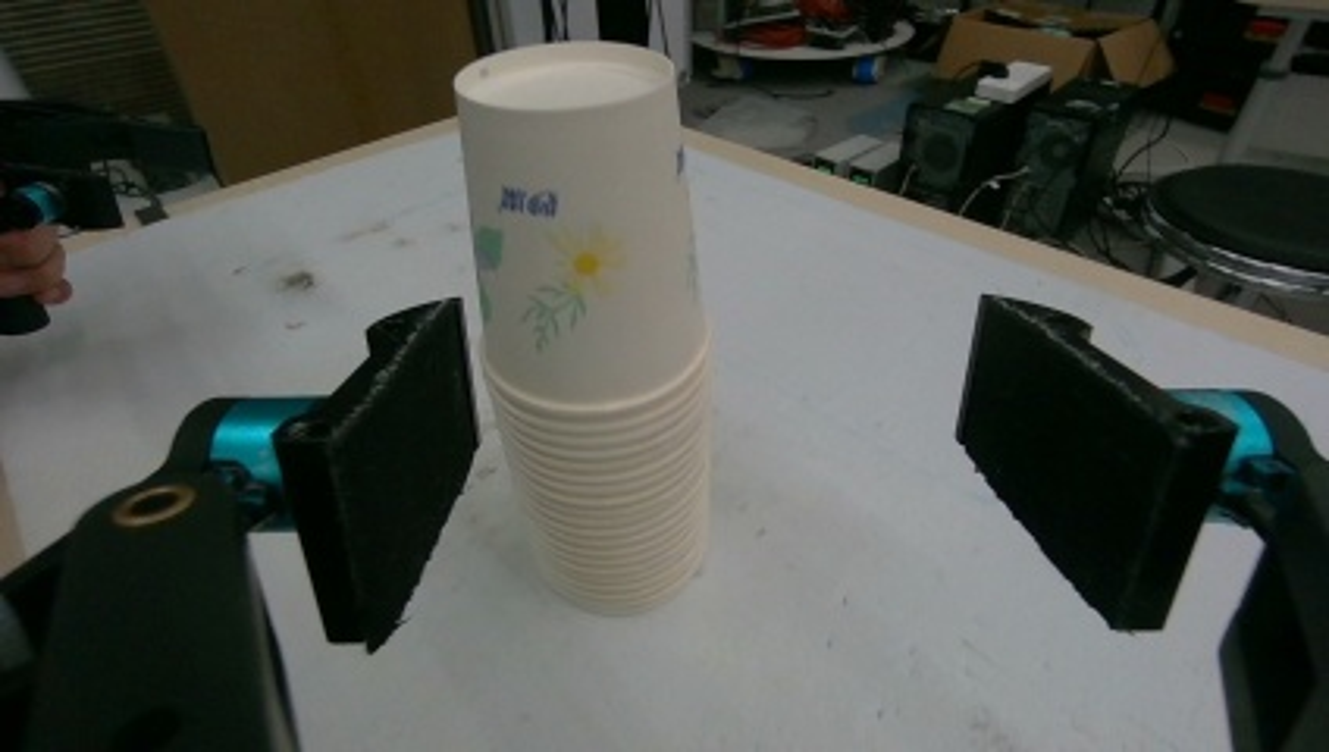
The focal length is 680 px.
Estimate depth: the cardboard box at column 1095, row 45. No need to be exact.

206 cm from the camera.

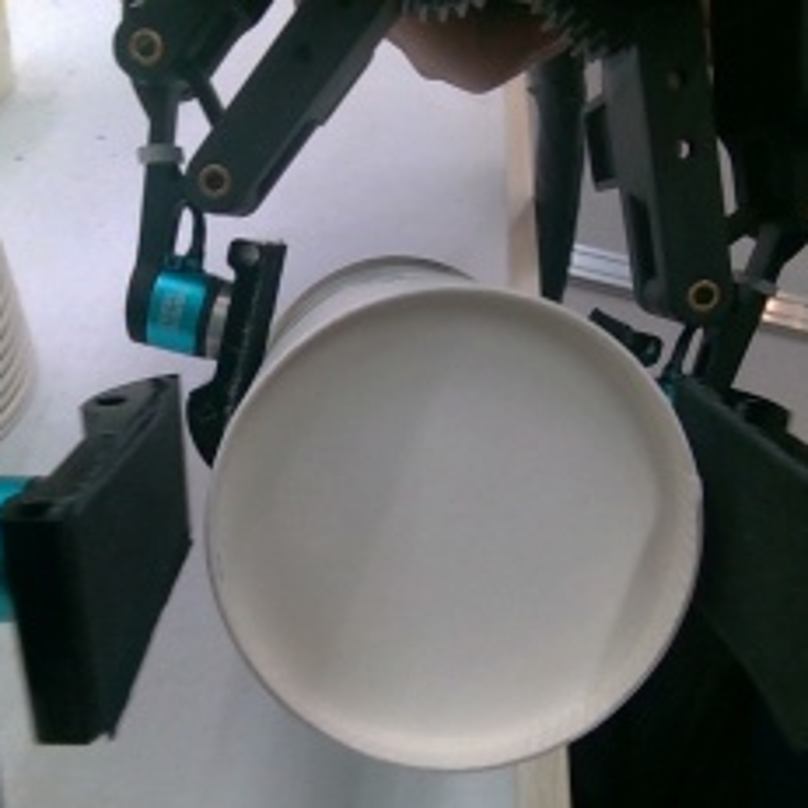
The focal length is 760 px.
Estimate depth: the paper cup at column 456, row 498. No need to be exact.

8 cm from the camera.

